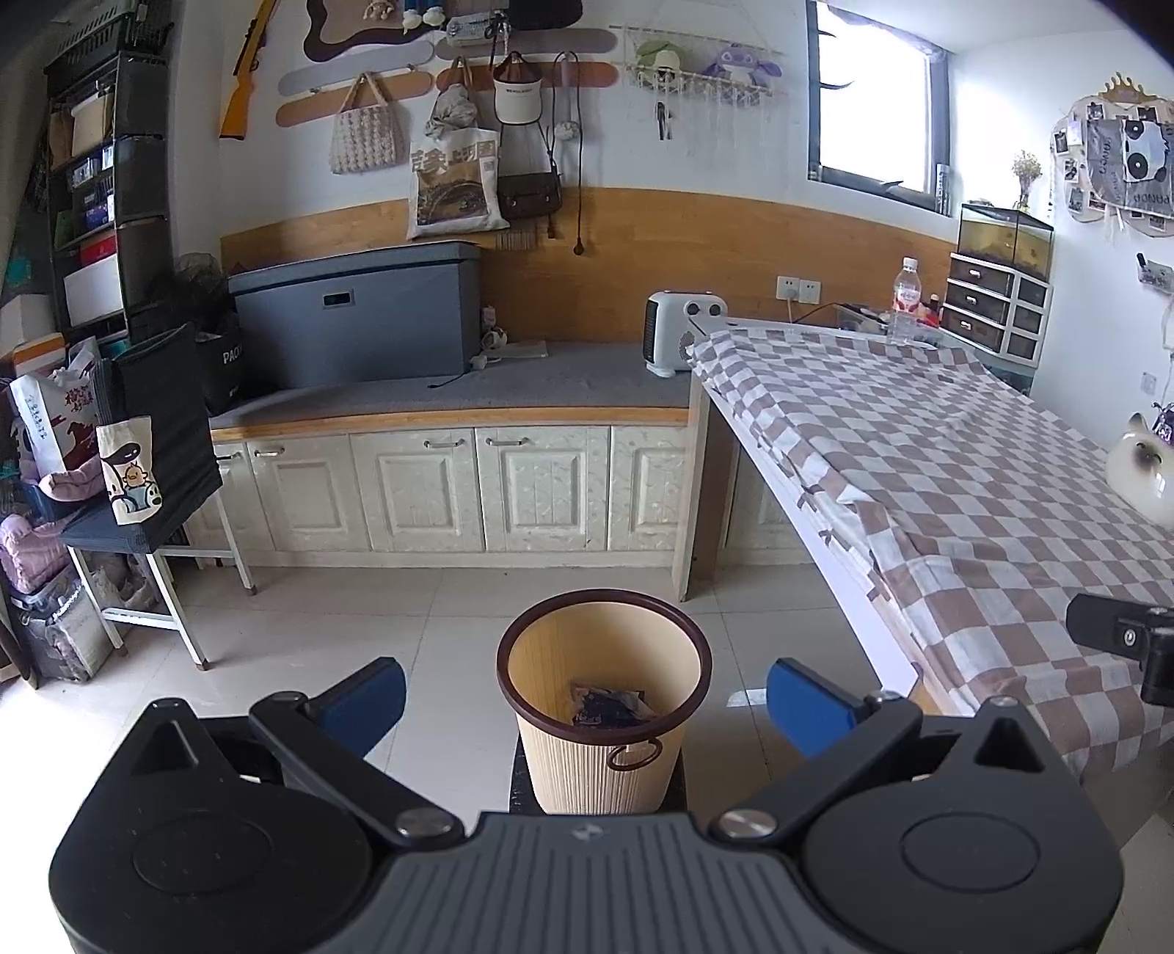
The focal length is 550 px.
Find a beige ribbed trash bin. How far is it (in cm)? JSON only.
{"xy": [588, 637], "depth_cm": 74.2}
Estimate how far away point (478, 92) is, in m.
1.288
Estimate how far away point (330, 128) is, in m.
1.327
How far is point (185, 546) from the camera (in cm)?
142.6
